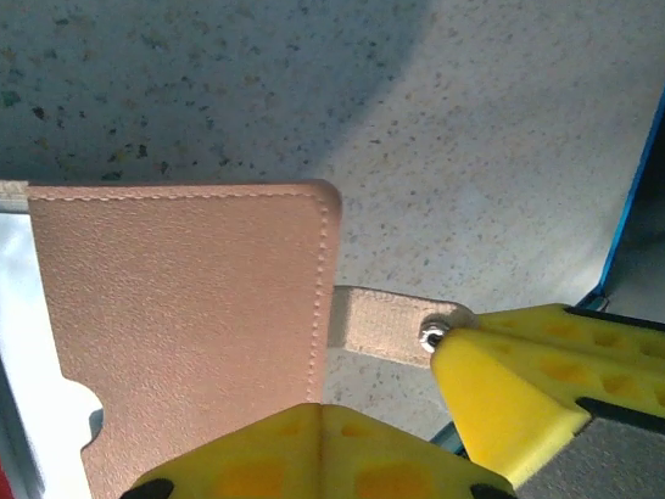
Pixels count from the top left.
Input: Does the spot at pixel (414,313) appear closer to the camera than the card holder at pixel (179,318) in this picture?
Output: No.
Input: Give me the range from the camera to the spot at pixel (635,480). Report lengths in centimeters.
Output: Roughly 9.9 centimeters.
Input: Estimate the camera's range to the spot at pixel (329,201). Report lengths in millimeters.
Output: Roughly 96 millimeters.
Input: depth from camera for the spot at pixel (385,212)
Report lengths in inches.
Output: Roughly 7.8 inches.
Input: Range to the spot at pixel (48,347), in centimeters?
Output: Roughly 11.1 centimeters.
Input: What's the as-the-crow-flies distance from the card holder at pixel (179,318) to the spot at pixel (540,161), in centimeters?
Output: Roughly 26.0 centimeters.
